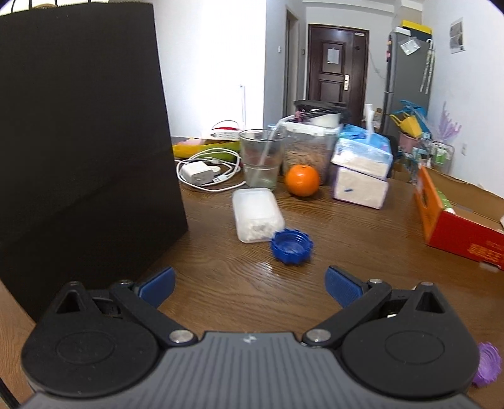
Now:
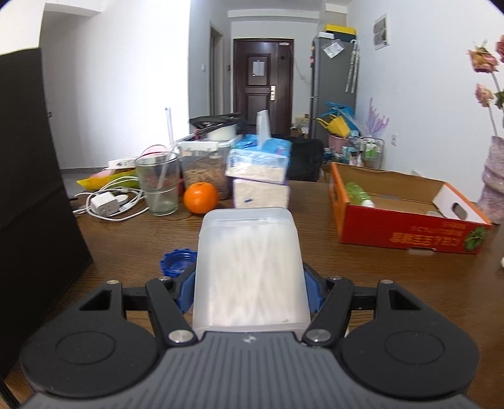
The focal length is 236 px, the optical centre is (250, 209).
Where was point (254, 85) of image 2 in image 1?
[328, 72]
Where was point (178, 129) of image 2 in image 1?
[251, 107]
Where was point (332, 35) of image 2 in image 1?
[409, 32]
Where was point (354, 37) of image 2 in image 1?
[430, 36]
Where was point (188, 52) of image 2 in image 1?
[266, 32]
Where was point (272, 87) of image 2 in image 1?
[346, 77]
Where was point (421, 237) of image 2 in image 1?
[493, 253]
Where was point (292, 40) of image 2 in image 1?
[367, 31]
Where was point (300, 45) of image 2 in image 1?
[375, 37]
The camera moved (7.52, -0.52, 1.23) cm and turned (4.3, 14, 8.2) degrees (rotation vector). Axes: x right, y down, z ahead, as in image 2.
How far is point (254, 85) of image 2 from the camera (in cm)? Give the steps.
Match in image 1: (328, 72)
Lens distortion: too large to triangulate
Estimated depth ≈ 415.8 cm
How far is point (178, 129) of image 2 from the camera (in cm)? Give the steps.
Match in image 1: (251, 107)
Lens distortion: too large to triangulate
Estimated depth ≈ 253.0 cm
